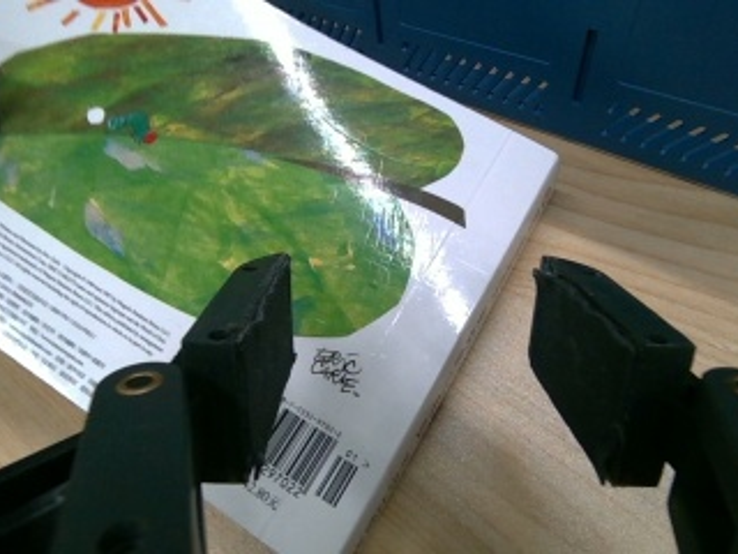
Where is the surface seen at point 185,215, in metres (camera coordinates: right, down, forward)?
(-0.045, -0.015, 0.123)

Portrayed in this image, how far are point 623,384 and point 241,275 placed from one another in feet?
0.205

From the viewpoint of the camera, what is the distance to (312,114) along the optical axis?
143 mm

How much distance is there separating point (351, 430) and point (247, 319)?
38 millimetres

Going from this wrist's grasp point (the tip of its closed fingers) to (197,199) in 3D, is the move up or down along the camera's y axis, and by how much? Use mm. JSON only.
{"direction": "up", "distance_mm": 26}

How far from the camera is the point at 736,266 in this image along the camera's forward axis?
0.142m

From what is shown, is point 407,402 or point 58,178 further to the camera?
point 58,178

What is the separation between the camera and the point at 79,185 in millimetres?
135

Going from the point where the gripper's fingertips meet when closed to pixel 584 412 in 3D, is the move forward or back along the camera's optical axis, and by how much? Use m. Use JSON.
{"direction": "back", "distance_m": 0.033}

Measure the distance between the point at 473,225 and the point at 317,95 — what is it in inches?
2.34

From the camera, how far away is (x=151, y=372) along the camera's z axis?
6.6 centimetres

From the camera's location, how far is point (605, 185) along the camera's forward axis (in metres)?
0.165

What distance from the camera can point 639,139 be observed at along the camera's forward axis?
162mm

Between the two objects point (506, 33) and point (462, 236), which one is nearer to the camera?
point (462, 236)

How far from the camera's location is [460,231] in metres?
0.138

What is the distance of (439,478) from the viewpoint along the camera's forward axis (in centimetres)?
12.0

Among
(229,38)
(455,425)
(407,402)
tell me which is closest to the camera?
(407,402)

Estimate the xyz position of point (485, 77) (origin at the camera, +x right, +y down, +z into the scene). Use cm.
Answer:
(4.3, -7.3, 18.2)

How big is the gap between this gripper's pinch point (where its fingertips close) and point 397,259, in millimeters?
22

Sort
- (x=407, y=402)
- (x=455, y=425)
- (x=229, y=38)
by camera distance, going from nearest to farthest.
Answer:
(x=407, y=402) → (x=455, y=425) → (x=229, y=38)

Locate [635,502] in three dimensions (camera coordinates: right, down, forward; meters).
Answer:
(0.060, 0.051, 0.111)

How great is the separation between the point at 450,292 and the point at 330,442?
0.047m

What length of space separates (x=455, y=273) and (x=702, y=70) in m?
0.090

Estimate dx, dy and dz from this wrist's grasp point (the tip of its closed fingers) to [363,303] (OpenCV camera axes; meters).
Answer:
(-0.011, 0.000, 0.001)

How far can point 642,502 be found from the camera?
0.111 m

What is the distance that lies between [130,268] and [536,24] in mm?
139
